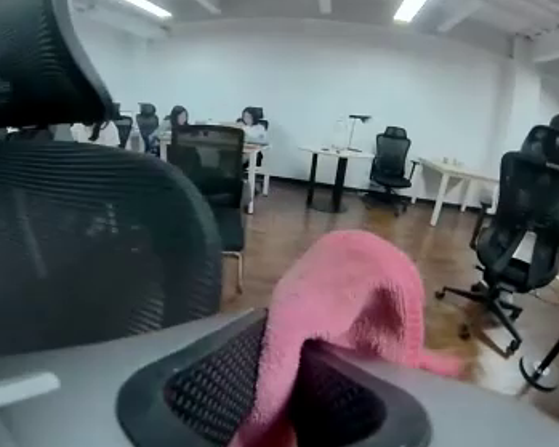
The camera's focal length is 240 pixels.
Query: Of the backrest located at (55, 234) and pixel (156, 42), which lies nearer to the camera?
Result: The backrest located at (55, 234).
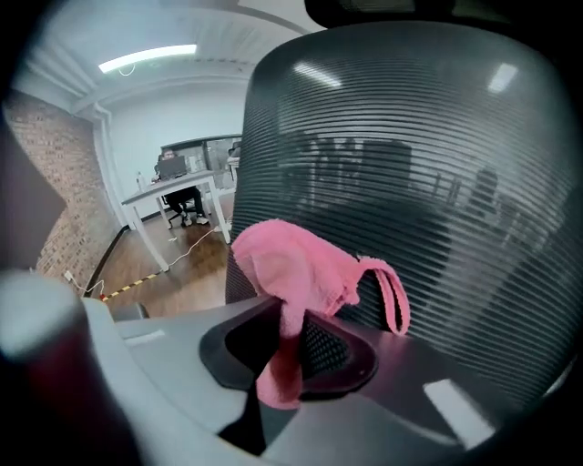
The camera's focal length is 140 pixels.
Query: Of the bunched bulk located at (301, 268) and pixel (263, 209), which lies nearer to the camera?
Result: The bunched bulk located at (301, 268).
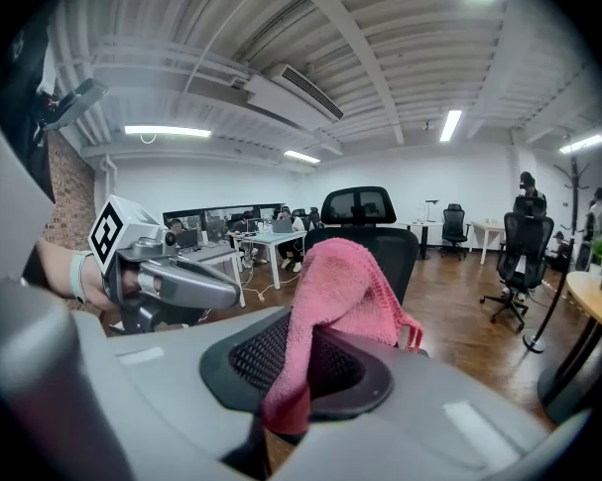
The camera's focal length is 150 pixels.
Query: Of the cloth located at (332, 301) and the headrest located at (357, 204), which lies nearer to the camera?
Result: The cloth.
